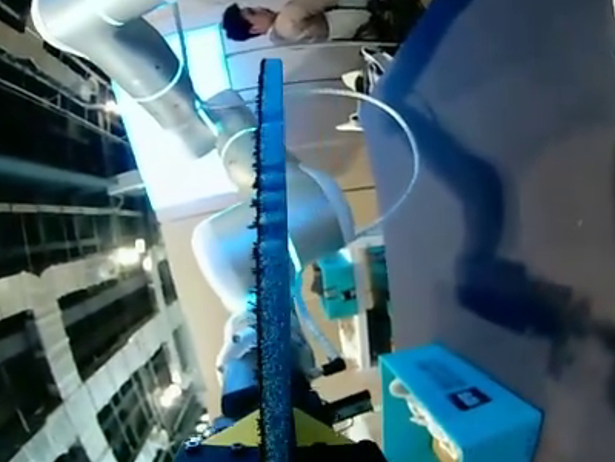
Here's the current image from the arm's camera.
Estimate depth: point column 60, row 114. Answer in a sentence.
The distance from the camera to point column 60, row 114 comes out to 4.02 m.
Determine the distance from point column 73, row 194 to the insole located at column 271, row 296. Answer in a sentence.
A string stretched from point column 73, row 194 to the insole located at column 271, row 296 would measure 5.64 m.
From the camera's point of view, is the insole located at column 271, row 296 or point column 431, row 153 farther away? Answer in a sentence.
Of the two, point column 431, row 153 and the insole located at column 271, row 296, the farther is point column 431, row 153.
how far away is point column 49, row 182 from the camera in this shot
Answer in a sentence.
Relative to the camera, point column 49, row 182 sits at a depth of 3.76 m.
Along the viewing direction, how far away is point column 82, row 261? Answer in a sentence.
In camera coordinates, point column 82, row 261 has a depth of 4.26 m.
What's the camera's distance to point column 126, row 393? Answer in a sentence.
The scene depth at point column 126, row 393 is 4.54 m.
Please verify whether the lens is less than 2 m from point column 80, row 102.
No
